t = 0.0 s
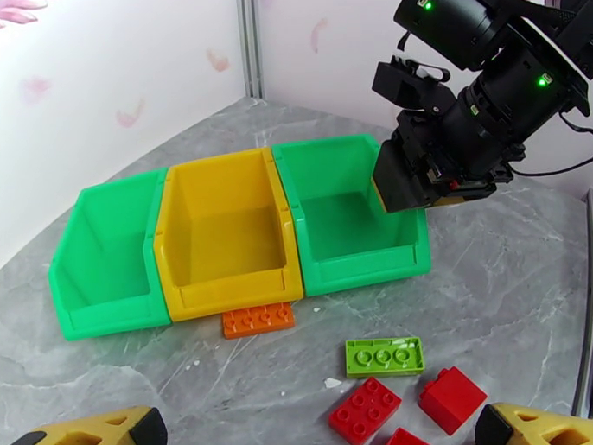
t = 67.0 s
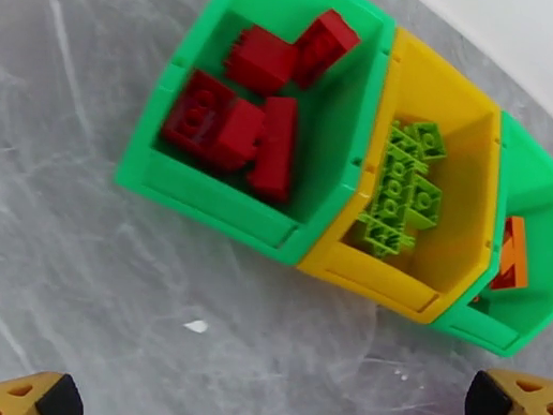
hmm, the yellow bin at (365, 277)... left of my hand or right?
Right.
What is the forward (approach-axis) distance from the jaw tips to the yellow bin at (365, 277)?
16.5 centimetres.
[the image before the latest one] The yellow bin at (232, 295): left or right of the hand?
Left.
